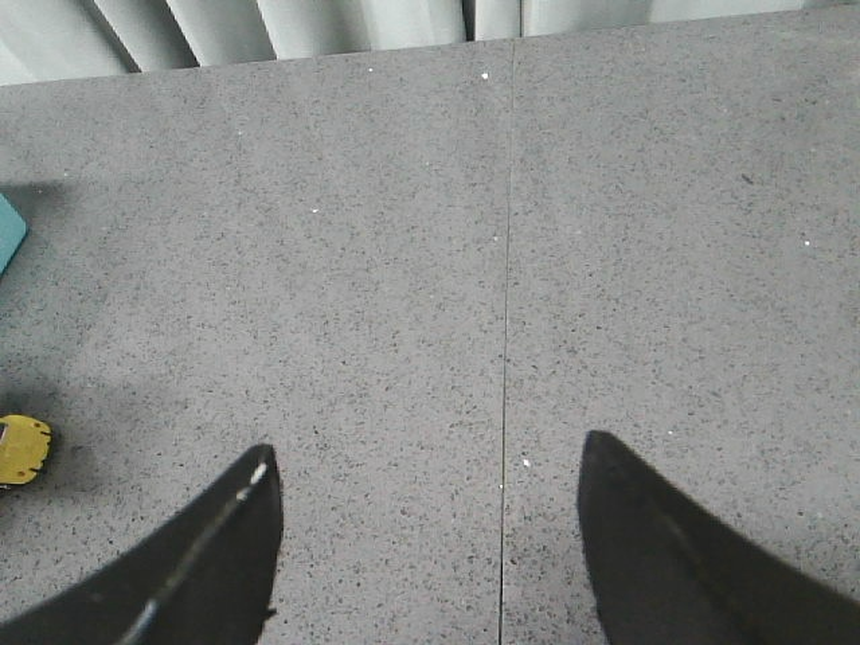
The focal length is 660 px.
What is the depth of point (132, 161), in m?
0.598
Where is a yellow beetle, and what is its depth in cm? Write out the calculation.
Position in the image: (24, 437)
Endpoints: (25, 417), (25, 483)
Span in the image = 483 - 417 = 66 px
Actual span: about 4.2 cm
Depth = focal length * actual span / span in the image = 660 * 4.2 / 66 = 42.0 cm
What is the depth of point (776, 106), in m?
0.505
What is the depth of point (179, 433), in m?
0.434
